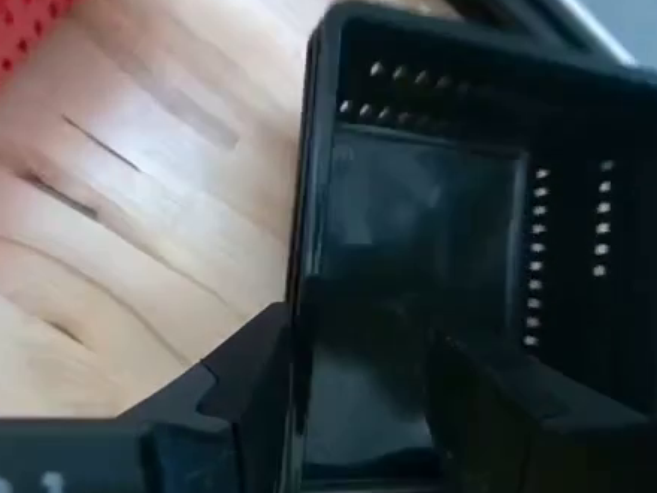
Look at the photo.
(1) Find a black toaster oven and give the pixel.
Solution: black toaster oven not visible
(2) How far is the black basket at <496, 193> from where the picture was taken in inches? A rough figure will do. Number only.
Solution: 7
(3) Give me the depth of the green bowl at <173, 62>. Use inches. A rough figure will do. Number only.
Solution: green bowl not found
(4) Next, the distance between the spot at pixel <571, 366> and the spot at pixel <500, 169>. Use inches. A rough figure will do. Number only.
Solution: 3
